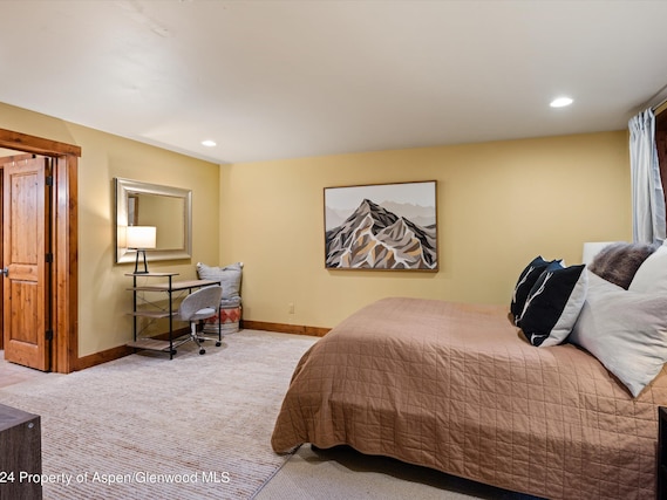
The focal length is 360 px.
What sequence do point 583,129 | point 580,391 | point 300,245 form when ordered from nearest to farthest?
1. point 580,391
2. point 583,129
3. point 300,245

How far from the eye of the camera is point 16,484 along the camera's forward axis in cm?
108

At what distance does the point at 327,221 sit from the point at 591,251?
2852mm

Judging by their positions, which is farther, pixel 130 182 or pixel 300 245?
pixel 300 245

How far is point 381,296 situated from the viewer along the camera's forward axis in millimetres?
4409

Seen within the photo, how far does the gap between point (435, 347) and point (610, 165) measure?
3.17 metres

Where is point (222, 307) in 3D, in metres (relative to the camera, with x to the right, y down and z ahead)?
(-1.46, 0.76, 4.76)

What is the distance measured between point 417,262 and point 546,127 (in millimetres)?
1906

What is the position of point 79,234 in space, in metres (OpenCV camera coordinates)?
(-2.46, -0.15, 3.55)

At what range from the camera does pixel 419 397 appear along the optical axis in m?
1.74

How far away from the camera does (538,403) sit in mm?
1558

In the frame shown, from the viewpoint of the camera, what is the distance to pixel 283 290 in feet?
16.2

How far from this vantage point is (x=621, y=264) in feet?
7.21

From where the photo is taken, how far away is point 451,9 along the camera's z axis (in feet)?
5.67

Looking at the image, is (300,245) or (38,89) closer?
(38,89)

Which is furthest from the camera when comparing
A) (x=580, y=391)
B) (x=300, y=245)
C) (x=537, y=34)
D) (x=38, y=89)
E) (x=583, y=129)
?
(x=300, y=245)

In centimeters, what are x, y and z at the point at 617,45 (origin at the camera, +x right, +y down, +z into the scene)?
(165, -119, 200)

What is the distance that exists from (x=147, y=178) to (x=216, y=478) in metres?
3.51

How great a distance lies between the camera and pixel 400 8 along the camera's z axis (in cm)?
173

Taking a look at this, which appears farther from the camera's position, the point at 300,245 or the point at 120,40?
the point at 300,245

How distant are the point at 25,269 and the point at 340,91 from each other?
3.60 m

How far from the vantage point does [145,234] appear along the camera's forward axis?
3.92 m

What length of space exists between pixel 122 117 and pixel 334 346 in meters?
2.95
